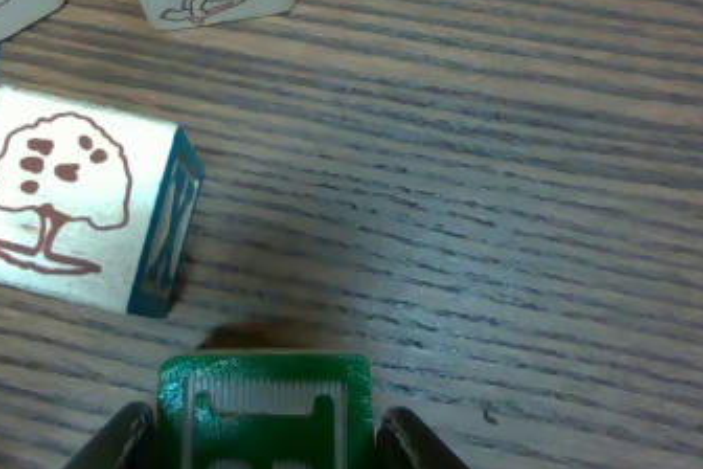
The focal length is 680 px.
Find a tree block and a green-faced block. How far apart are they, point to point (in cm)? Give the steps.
Tree block: pixel (65, 202), depth ≈ 10.0 cm
Green-faced block: pixel (262, 447), depth ≈ 8.9 cm
Gap across the image ≈ 4.3 cm
Depth gap = 10.0 − 8.9 = 1.1 cm
Distance = √(gap across the image² + depth gap²) = √(4.3² + 1.1²) = 4.4 cm
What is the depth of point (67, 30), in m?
0.139
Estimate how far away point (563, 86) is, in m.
0.133
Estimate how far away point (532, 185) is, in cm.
12.9
